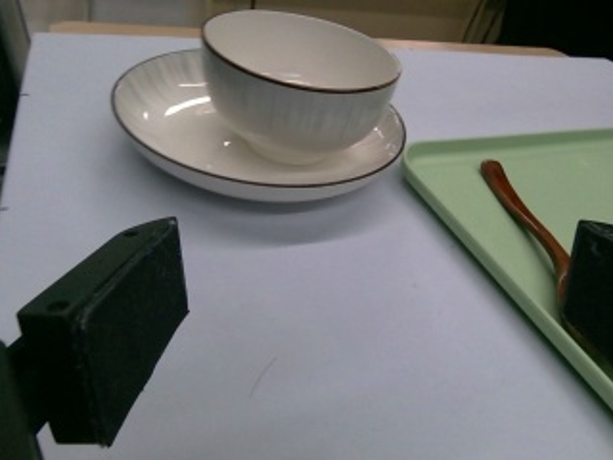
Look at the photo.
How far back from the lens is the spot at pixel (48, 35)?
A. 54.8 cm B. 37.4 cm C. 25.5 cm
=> B
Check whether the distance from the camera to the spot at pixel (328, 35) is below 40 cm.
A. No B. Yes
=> B
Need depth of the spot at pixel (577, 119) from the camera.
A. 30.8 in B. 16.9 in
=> B
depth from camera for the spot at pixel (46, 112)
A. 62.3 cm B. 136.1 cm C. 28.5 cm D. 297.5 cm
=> C
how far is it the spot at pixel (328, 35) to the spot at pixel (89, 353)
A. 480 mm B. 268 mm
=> B
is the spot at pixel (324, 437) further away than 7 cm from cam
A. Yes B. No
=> A
